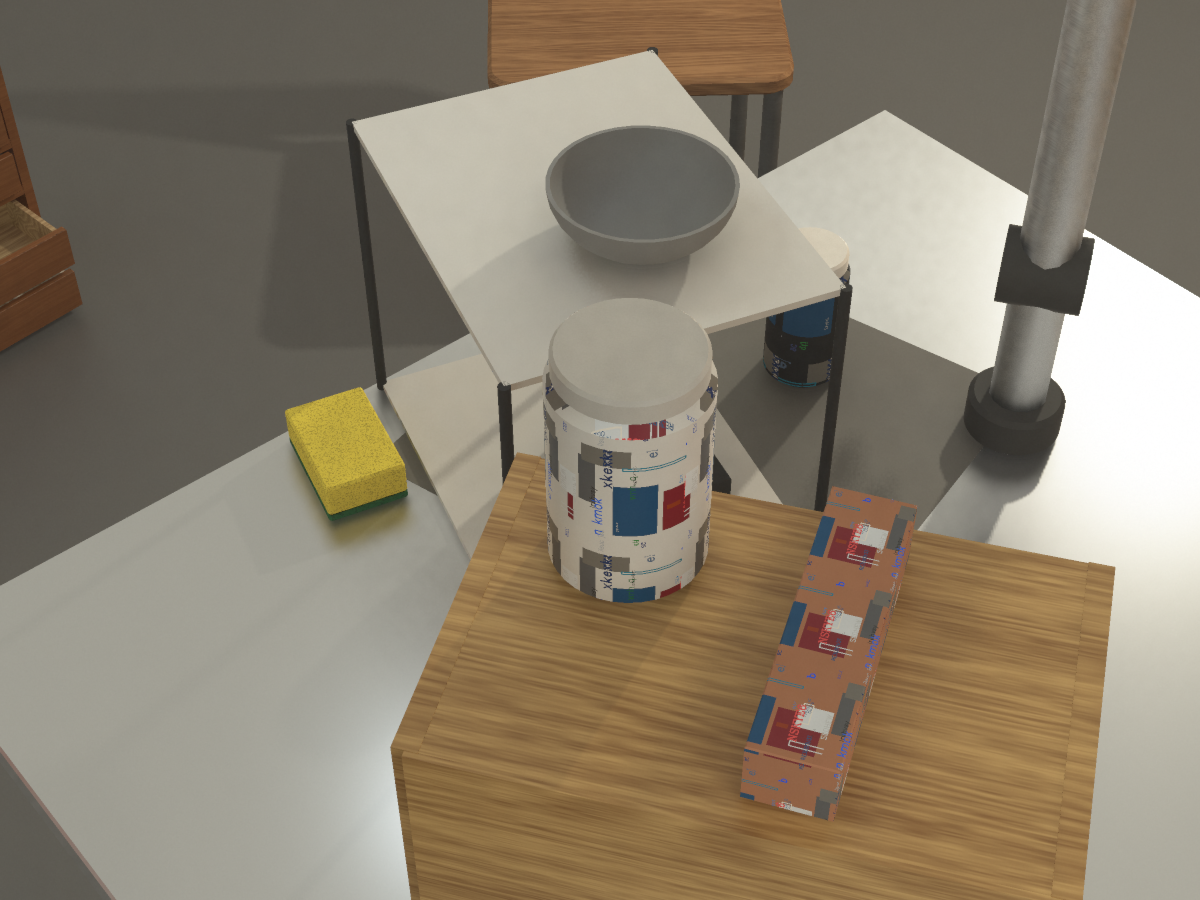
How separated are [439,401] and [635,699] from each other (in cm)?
60.5

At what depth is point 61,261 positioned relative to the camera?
9.418 ft

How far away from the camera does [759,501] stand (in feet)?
3.333

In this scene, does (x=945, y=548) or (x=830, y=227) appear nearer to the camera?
(x=945, y=548)

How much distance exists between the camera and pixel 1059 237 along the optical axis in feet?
4.304

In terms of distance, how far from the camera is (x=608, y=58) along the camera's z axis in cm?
266.2

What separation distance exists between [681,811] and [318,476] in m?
0.590

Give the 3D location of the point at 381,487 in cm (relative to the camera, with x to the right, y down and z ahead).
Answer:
(-16.5, 2.8, 139.7)

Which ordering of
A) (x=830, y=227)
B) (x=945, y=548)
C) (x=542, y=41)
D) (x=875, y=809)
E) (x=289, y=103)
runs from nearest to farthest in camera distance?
(x=875, y=809) < (x=945, y=548) < (x=830, y=227) < (x=542, y=41) < (x=289, y=103)

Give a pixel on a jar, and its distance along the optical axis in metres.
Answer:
(629, 448), 0.877 metres

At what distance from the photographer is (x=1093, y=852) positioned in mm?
1191

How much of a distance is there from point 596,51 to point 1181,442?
1.422 metres

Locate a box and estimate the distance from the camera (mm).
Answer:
(828, 655), 888 mm

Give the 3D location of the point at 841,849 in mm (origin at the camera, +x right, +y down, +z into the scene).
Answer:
(112, 185, 858)

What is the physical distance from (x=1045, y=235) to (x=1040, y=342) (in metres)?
0.099

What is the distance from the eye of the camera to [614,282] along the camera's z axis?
119.5 centimetres

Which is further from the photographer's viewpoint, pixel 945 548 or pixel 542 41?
pixel 542 41

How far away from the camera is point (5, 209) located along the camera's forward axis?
2.942 m

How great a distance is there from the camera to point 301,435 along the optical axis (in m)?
1.415
